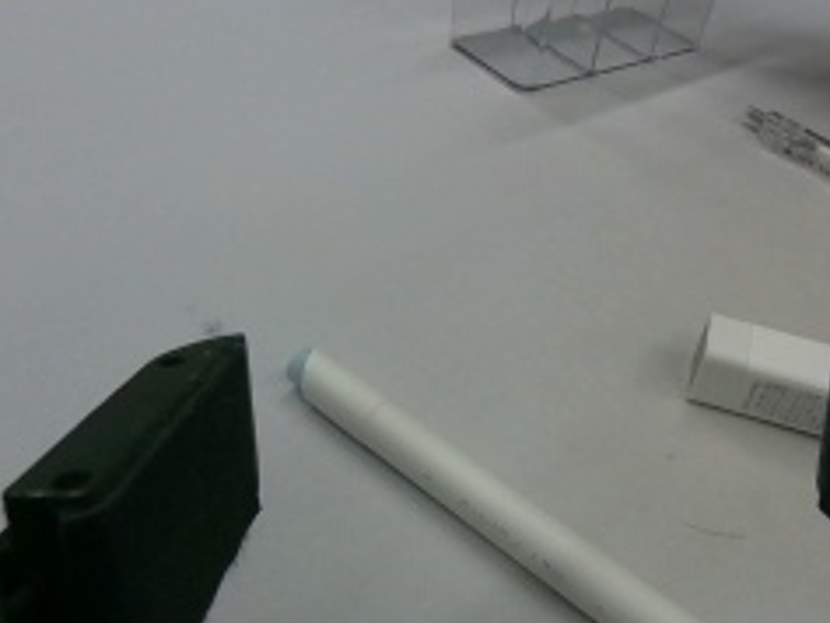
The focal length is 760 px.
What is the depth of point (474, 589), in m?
0.165
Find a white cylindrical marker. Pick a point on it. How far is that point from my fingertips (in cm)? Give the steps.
Where the fingertips would meet: pixel (543, 373), depth ≈ 11.4 cm
White cylindrical marker: pixel (625, 607), depth ≈ 15.6 cm
Ahead = object depth - fingertip depth = 15.6 - 11.4 = 4.2 cm
Right of the fingertips ≈ 2.0 cm
Down from the fingertips ≈ 5.1 cm
Straight-line distance = √(ahead² + right² + down²) = √(4.2² + 2.0² + 5.1²) = 6.9 cm
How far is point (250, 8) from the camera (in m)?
0.371
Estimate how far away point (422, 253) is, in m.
0.248
